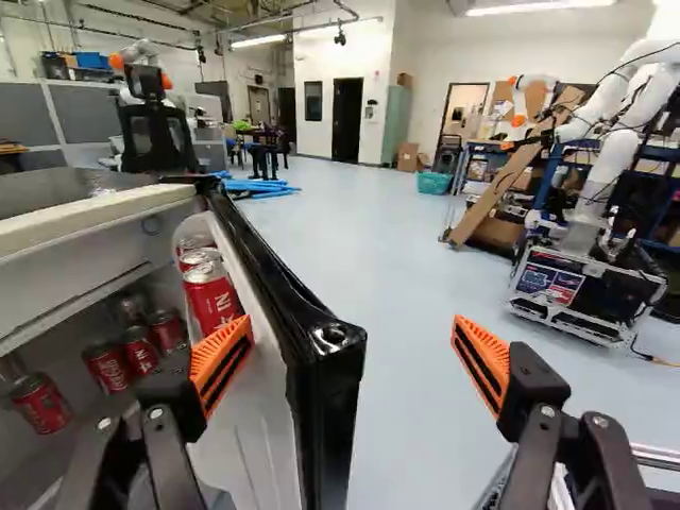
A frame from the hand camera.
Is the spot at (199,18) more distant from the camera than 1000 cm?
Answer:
No
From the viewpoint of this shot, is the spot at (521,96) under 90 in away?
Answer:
No
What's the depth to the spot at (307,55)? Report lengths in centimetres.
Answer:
647.6 cm
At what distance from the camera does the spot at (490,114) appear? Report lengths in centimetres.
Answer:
497.8 cm
